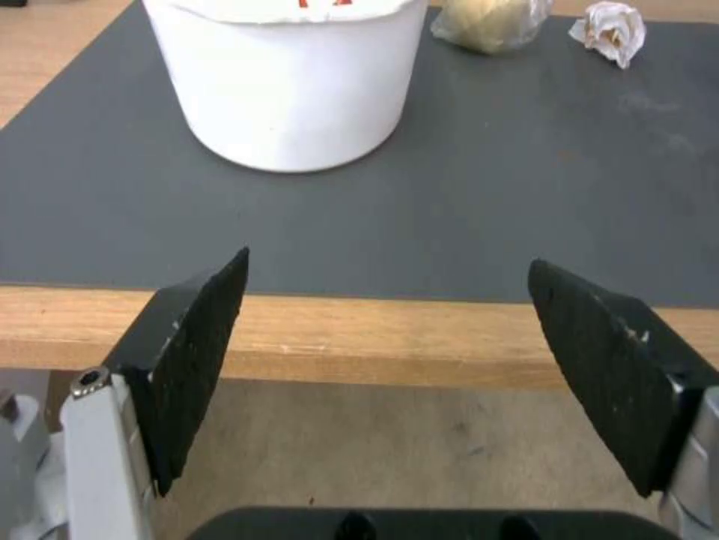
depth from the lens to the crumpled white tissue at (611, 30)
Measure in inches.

15.5 inches.

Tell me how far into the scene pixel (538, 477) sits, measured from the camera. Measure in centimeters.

88.1 centimeters.

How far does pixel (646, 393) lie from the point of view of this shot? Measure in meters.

0.080 meters.

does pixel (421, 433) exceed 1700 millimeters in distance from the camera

No.

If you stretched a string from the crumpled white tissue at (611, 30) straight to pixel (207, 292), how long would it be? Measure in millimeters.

479 millimeters.

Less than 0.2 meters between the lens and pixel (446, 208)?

No.

